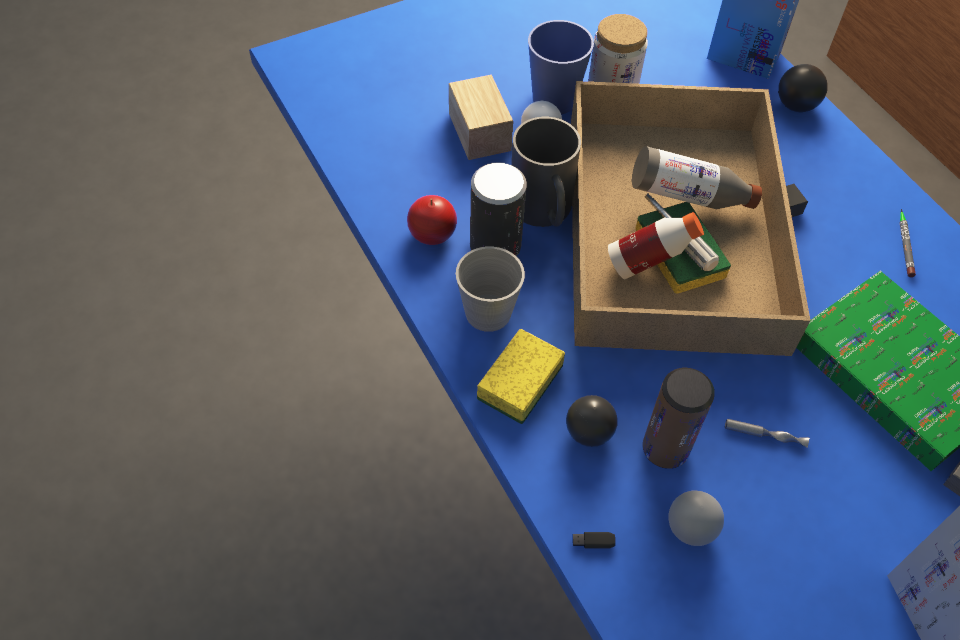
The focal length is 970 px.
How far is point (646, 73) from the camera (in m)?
1.443
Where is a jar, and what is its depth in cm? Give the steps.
Location: (618, 50)
Opposite edges: (614, 82), (624, 14)
Apparent span = √((624 - 614)² + (82 - 14)²) = 69 px
Real span ≈ 9.2 cm
Depth = focal length × real span / apparent span = 970 × 9.2 / 69 = 129.3 cm
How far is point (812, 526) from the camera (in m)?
1.043
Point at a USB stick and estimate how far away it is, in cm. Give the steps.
Location: (595, 540)
Opposite edges: (573, 540), (615, 540)
Apparent span = 615 - 573 = 42 px
Real span ≈ 4.4 cm
Depth = focal length × real span / apparent span = 970 × 4.4 / 42 = 101.6 cm
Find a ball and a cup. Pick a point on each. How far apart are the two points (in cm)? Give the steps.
Ball: at (802, 88), depth ≈ 135.2 cm
Cup: at (559, 48), depth ≈ 137.6 cm
Difference in the image plane ≈ 34.1 cm
Depth difference = 137.6 - 135.2 = 2.4 cm
Straight-line distance = √(difference in the image plane² + depth difference²) = √(34.1² + 2.4²) = 34.2 cm
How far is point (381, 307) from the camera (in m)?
2.225
